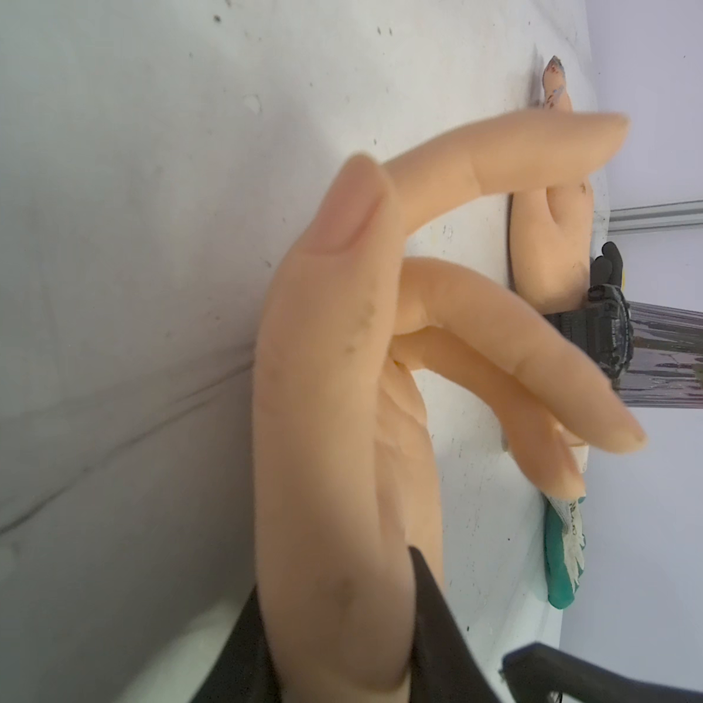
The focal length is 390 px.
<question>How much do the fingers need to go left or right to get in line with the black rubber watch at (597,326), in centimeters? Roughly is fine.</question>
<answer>right: 14 centimeters</answer>
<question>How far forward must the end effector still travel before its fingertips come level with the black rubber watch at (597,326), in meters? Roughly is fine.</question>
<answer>0.15 meters</answer>
